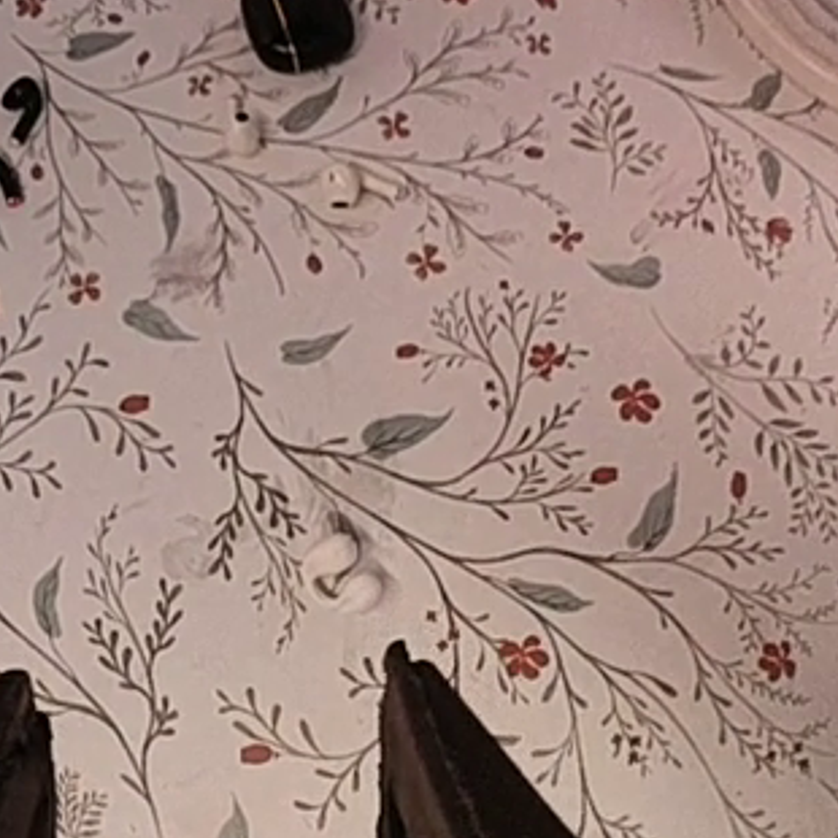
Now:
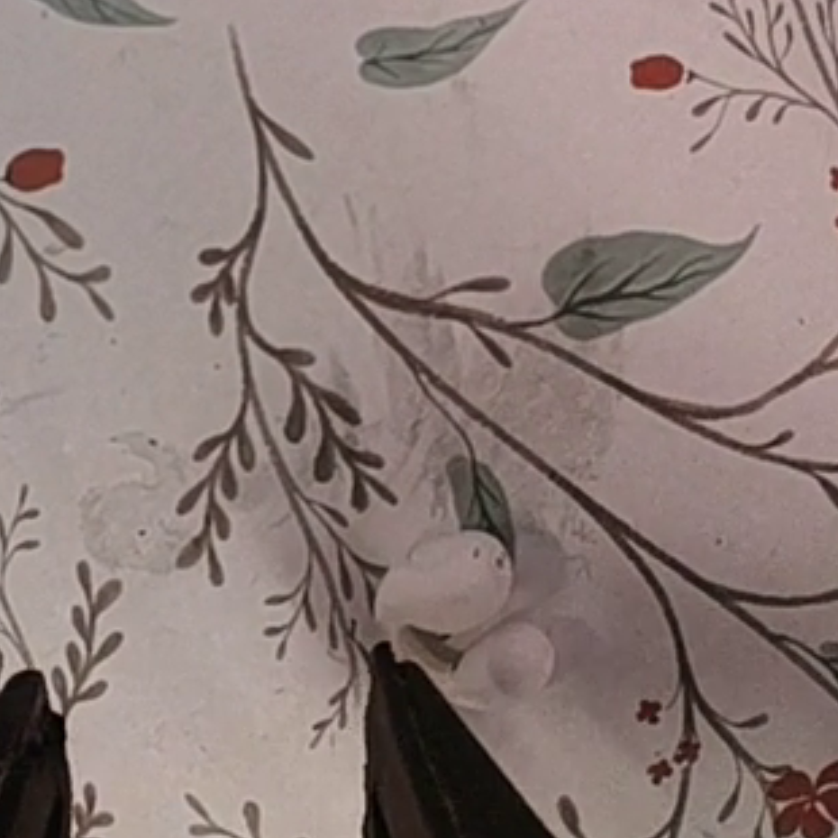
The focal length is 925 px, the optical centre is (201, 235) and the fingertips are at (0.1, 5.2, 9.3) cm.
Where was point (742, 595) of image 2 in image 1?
[465, 559]
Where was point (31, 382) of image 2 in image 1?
[135, 498]
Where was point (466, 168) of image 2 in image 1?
[327, 395]
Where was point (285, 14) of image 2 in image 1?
[249, 335]
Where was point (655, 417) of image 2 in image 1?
[414, 487]
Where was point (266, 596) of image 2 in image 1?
[251, 581]
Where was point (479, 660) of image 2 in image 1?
[349, 594]
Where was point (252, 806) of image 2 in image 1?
[250, 690]
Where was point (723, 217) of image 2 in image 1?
[437, 406]
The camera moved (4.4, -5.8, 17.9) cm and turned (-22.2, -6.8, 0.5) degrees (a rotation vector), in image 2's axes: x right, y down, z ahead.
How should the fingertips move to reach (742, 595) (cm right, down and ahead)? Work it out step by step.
Same point in image 1: (465, 559)
Lens distortion: significant, but it mostly cancels in the depth
With the camera's turn undone = (465, 559) rotated by (22.2, 6.8, -0.5) degrees = (572, 190)
Shift in y = 190 − 595 = -405 px
Pixels from centre = 190 − 235 = -45 px
Depth = (focal length × move down − pixels from centre × move ahead) ÷ shift = (925 × (-5.8) − (-45) × 17.9) ÷ (-405) = (-5365 − (-805.5)) ÷ (-405) = -4559.5 ÷ (-405) = 11.3 cm
Right of the camera ≈ 8.0 cm
Down from the camera ≈ 5.3 cm
Offset = (right, down, depth) − fingertips = (8.0, 5.3, 11.3) − (0.1, 5.2, 9.3) = (7.9, 0.1, 2.0) cm
Between the fingers? no
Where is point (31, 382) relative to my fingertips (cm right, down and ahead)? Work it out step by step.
Same point in image 1: (135, 498)
Lens distortion: small
With the camera's turn undone = (135, 498) rotated by (22.2, 6.8, -0.5) degrees = (247, 132)
Shift in y = 132 − 382 = -250 px
Pixels from centre = 132 − 235 = -103 px
Depth = (focal length × move down − pixels from centre × move ahead) ÷ shift = (925 × (-5.8) − (-103) × 17.9) ÷ (-250) = (-5365 − (-1843.7)) ÷ (-250) = -3521.3 ÷ (-250) = 14.1 cm
Right of the camera = (x − centre x) × depth ÷ focal length = (31 − 201) × 14.1 ÷ 925 = -2.6 cm
Down from the camera = (y − centre y) × depth ÷ focal length = (382 − 235) × 14.1 ÷ 925 = 2.2 cm
Offset = (right, down, depth) − fingertips = (-2.6, 2.2, 14.1) − (0.1, 5.2, 9.3) = (-2.7, -3.0, 4.8) cm
Between the fingers? no
